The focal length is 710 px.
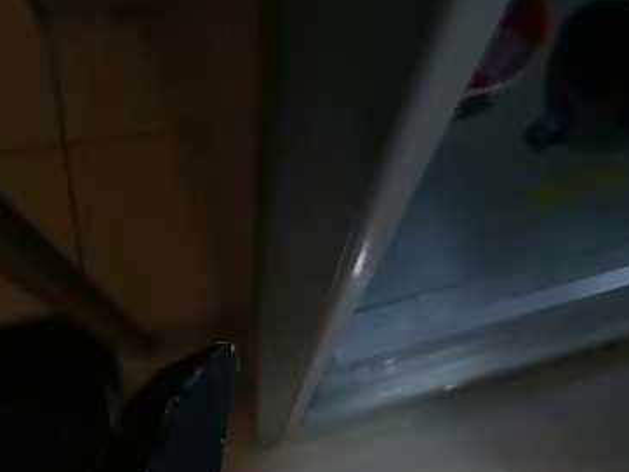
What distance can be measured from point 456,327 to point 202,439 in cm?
34.8

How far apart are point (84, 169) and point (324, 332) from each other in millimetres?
596

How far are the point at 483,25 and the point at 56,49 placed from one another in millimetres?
815

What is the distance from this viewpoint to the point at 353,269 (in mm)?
247

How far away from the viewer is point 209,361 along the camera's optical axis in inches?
3.93

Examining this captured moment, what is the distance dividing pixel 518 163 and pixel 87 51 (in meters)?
0.584

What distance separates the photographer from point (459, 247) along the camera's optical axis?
43.8 cm

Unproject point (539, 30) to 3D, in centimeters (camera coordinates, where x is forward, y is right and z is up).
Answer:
(42.1, 13.4, 12.3)

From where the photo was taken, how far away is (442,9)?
0.445ft

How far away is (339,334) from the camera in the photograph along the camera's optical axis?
1.156ft

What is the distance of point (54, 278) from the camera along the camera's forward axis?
2.471ft

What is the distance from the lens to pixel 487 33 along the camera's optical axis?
0.478ft

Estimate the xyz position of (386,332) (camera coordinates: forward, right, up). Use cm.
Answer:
(41.9, 4.3, -5.8)

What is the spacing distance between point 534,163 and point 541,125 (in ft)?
0.088

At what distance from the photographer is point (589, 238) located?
1.469 feet

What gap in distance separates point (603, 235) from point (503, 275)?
78 mm

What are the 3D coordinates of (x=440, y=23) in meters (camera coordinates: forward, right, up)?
(0.139, 0.024, 0.041)

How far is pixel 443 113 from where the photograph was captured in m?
0.170
